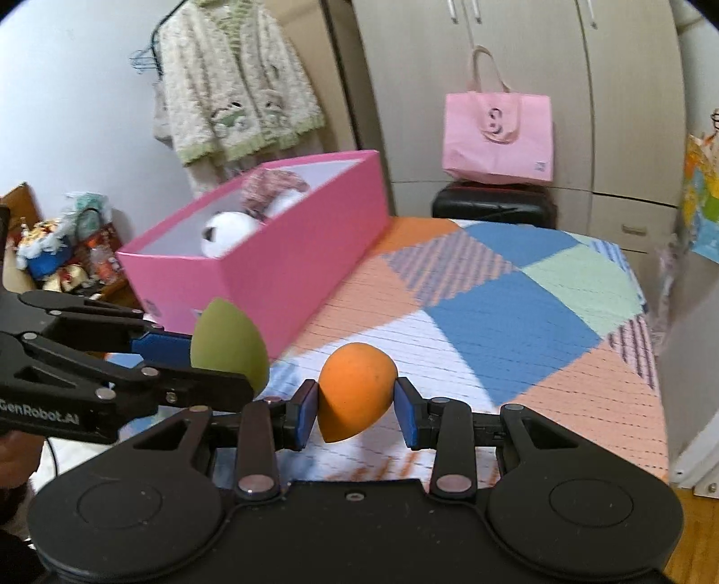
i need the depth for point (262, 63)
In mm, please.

It's about 914mm away.

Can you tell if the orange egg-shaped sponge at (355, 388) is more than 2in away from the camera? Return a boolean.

True

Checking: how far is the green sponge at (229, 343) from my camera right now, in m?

Estimated at 0.15m.

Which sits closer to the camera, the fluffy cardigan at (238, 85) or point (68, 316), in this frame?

Point (68, 316) sits closer.

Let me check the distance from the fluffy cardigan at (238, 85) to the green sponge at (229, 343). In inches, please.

It's about 43in.

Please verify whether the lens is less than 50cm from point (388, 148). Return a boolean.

False

